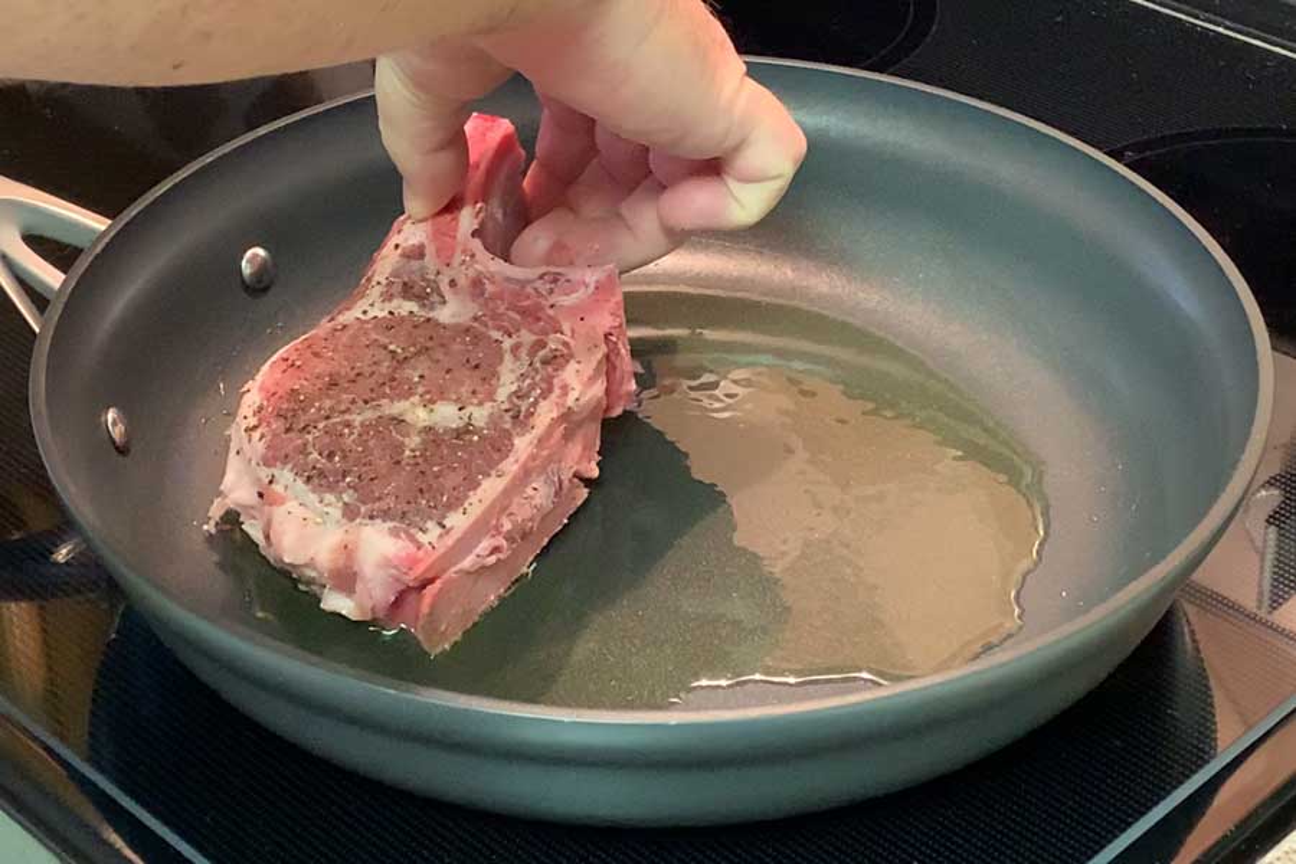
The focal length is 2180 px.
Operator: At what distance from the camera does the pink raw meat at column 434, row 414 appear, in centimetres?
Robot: The range from the camera to the pink raw meat at column 434, row 414 is 62.3 cm.
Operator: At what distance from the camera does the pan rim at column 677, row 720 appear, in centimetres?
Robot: The range from the camera to the pan rim at column 677, row 720 is 48.8 cm.
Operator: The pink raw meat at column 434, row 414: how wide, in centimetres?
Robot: The width of the pink raw meat at column 434, row 414 is 9.4 cm.
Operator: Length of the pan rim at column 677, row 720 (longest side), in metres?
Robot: The estimate for the length of the pan rim at column 677, row 720 is 0.276 m.
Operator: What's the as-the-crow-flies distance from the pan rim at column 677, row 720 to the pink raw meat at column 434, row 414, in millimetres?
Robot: A straight line from the pan rim at column 677, row 720 to the pink raw meat at column 434, row 414 would be 166 mm long.
